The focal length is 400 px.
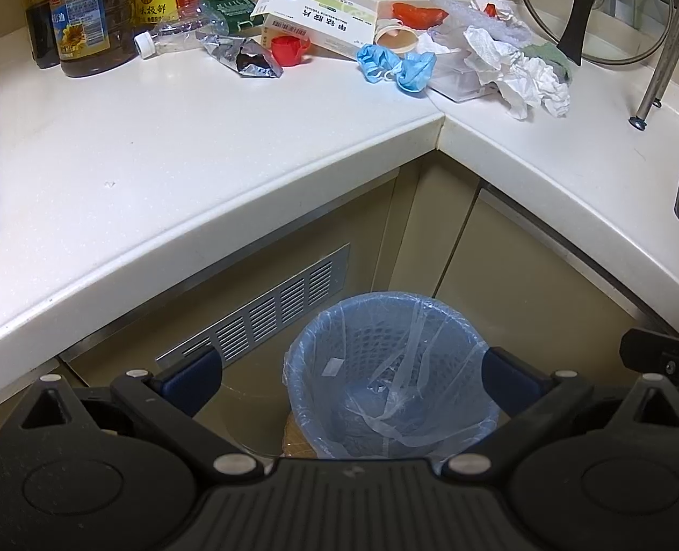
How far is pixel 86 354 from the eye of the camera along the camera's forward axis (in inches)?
9.37

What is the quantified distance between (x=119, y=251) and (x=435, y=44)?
399 mm

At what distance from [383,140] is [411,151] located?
5.1 centimetres

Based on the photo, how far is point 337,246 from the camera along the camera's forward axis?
40.7cm

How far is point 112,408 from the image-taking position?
0.081m

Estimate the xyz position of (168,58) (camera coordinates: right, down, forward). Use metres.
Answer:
(-0.208, -0.256, 0.396)

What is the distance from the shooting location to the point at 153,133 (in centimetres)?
28.9

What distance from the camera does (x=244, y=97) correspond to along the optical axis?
333mm

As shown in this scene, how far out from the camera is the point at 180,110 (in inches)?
12.41

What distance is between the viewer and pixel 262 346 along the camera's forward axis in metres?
0.433

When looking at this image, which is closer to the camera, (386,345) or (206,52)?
(206,52)

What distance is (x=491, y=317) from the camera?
45.9 cm

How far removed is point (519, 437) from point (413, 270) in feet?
1.540

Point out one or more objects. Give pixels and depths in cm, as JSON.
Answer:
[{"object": "blue glove", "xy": [399, 65], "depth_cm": 35.9}, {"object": "white medicine box", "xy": [309, 17], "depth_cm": 36.1}, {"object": "foil wrapper", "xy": [244, 57], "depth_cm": 34.6}, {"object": "empty plastic bottle", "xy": [187, 27], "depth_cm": 40.6}, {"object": "plastic liner", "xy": [389, 374], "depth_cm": 60.2}, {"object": "red cap", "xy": [289, 50], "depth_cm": 37.2}]

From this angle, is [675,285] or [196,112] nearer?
[675,285]

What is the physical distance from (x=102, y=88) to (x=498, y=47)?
41.3 cm

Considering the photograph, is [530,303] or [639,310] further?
[530,303]

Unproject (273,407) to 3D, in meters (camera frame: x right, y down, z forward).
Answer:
(-0.097, 0.193, 0.558)
